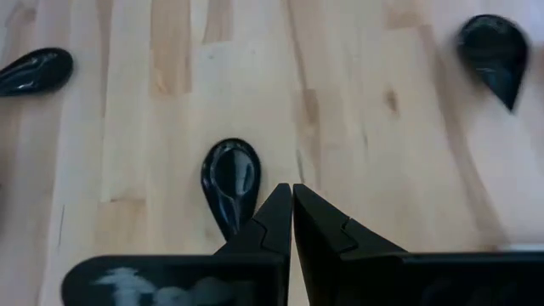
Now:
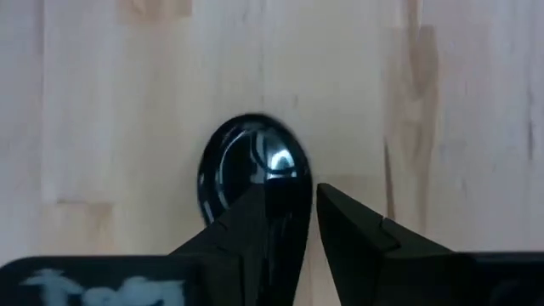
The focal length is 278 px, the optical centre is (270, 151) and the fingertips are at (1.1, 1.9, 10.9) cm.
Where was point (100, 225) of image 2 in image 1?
[138, 218]
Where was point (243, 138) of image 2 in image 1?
[225, 152]
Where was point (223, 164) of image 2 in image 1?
[215, 167]
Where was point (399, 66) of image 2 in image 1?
[300, 110]
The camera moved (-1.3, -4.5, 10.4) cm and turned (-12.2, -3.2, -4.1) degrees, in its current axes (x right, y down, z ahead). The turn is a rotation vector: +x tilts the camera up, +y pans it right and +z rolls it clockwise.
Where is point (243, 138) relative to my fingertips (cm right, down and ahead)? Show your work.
Match in image 1: (225, 152)
Lens distortion: small
Without the rotation = (225, 152) rotated by (12.2, 3.2, 4.1) degrees = (242, 89)
Shift in y = 89 - 138 = -49 px
Pixels from centre = 89 - 151 = -62 px
Depth = (focal length * move down - pixels from centre * move ahead) / shift = (278 * (-4.5) - (-62) * 10.4) / (-49) = (-1251 - (-644.8)) / (-49) = -606.2 / (-49) = 12.4 cm
Right of the camera = (x - centre x) * depth / focal length = (243 - 270) * 12.4 / 278 = -1.2 cm
Down from the camera = (y - centre y) * depth / focal length = (138 - 151) * 12.4 / 278 = -0.6 cm
From the fingertips = (right, down, depth) - fingertips = (-1.2, -0.6, 12.4) - (1.1, 1.9, 10.9) = (-2.3, -2.5, 1.5) cm
Would closing now pinch that exact spot? no
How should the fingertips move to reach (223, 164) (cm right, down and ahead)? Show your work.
Match in image 1: (215, 167)
Lens distortion: small
Without the rotation = (215, 167) rotated by (12.2, 3.2, 4.1) degrees = (232, 104)
Shift in y = 104 - 164 = -60 px
Pixels from centre = 104 - 151 = -47 px
Depth = (focal length * move down - pixels from centre * move ahead) / shift = (278 * (-4.5) - (-47) * 10.4) / (-60) = (-1251 - (-488.8)) / (-60) = -762.2 / (-60) = 12.7 cm
Right of the camera = (x - centre x) * depth / focal length = (223 - 270) * 12.7 / 278 = -2.1 cm
Down from the camera = (y - centre y) * depth / focal length = (164 - 151) * 12.7 / 278 = 0.6 cm
From the fingertips = (right, down, depth) - fingertips = (-2.1, 0.6, 12.7) - (1.1, 1.9, 10.9) = (-3.2, -1.3, 1.8) cm
Would closing now pinch that exact spot? no
